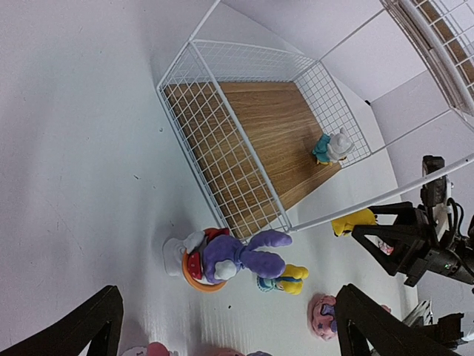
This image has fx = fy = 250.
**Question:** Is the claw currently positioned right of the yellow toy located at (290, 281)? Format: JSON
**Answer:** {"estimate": false}

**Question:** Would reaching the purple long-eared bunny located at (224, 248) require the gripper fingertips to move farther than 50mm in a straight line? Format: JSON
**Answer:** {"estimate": true}

